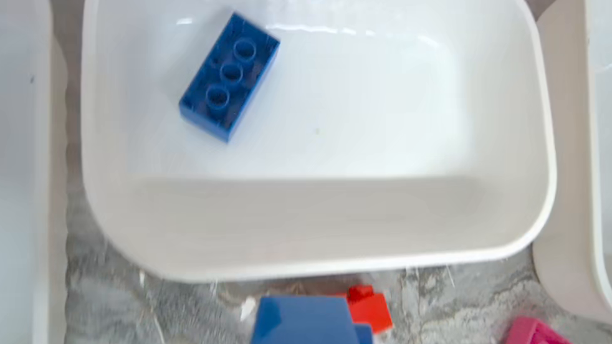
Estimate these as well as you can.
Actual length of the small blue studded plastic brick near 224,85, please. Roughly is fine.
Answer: 7 centimeters
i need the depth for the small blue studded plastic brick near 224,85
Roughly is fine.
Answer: 24 centimeters
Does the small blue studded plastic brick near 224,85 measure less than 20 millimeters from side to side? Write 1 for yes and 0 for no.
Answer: 0
